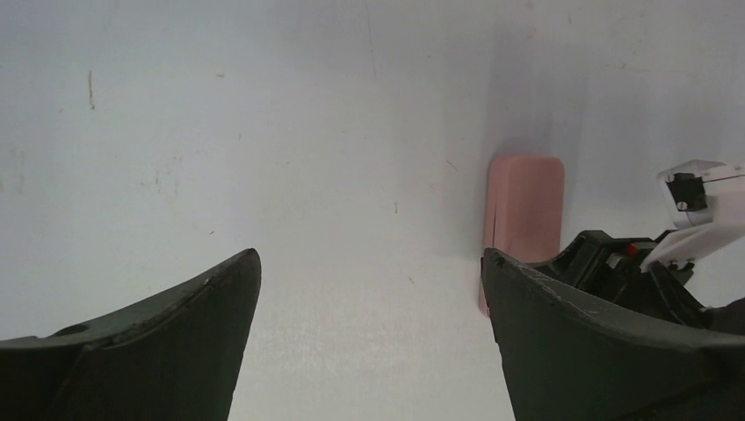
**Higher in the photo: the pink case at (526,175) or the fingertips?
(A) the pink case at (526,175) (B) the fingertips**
(A) the pink case at (526,175)

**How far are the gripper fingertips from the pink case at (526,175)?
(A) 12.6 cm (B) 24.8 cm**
(B) 24.8 cm

